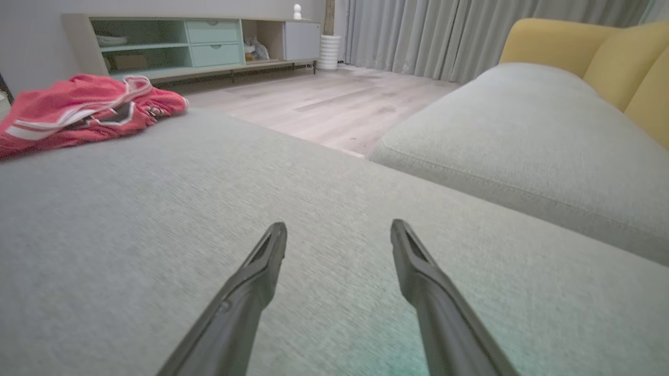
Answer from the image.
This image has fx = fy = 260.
depth to pixel (417, 72) (centimetres):
326.7
camera proximity pixel (456, 224) vs pixel (506, 167):
pixel (456, 224)
measured depth of pixel (55, 39) (centimetres):
141.9
depth at pixel (189, 117) (centimetres):
38.5
nearer to lens (pixel (562, 155) / pixel (105, 313)):
pixel (105, 313)
